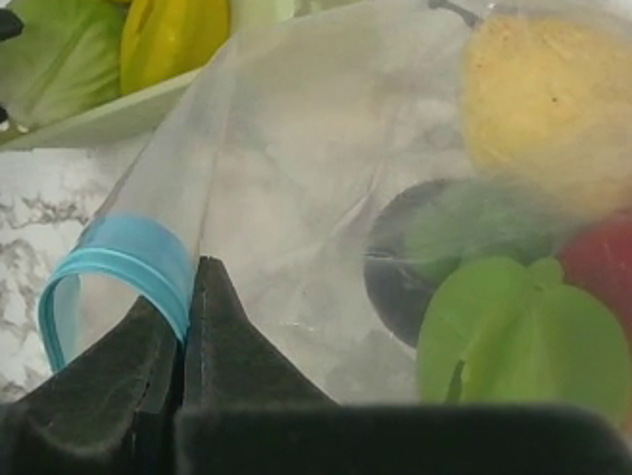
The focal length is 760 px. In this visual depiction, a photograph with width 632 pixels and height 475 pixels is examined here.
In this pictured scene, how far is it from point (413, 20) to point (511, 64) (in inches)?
2.11

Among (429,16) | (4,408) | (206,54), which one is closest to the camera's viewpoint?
(4,408)

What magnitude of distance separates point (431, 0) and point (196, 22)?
0.461ft

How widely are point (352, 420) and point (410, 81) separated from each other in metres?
0.336

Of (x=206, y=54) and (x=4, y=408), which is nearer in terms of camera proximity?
(x=4, y=408)

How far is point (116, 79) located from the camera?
0.458 m

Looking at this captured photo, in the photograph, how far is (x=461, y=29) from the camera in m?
0.346

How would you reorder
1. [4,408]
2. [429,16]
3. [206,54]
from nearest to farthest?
1. [4,408]
2. [429,16]
3. [206,54]

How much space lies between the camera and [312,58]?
14.02 inches

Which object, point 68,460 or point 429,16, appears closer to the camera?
point 68,460

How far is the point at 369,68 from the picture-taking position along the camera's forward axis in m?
0.360

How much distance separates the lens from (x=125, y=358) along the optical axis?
93 mm

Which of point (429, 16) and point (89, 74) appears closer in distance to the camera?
point (429, 16)

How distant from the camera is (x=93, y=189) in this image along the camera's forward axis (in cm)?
55.1

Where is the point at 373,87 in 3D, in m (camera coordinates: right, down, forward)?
(0.027, -0.071, 0.360)

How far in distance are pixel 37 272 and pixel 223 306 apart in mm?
534

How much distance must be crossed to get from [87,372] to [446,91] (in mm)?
288

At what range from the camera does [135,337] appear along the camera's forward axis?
0.100 m

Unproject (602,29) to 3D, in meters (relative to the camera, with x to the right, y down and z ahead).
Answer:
(0.116, -0.085, 0.316)

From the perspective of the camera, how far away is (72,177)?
1.864 feet

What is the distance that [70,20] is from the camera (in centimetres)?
45.0

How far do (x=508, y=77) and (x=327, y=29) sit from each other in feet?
0.281

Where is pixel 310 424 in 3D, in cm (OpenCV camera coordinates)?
(0.0, 0.8, 3.4)
